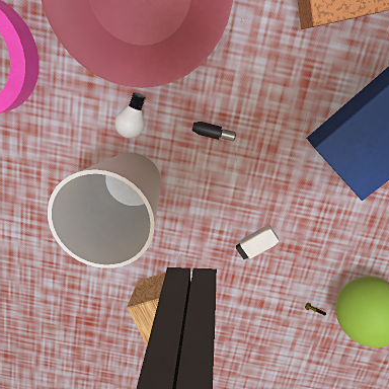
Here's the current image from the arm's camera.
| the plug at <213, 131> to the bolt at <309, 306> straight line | 21.1 cm. |
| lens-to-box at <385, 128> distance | 29.7 cm. |
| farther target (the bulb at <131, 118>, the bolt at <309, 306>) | The bolt. |
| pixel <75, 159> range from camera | 37.4 cm. |
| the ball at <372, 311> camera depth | 33.5 cm. |
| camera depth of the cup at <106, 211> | 36.0 cm. |
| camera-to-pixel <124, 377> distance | 46.7 cm. |
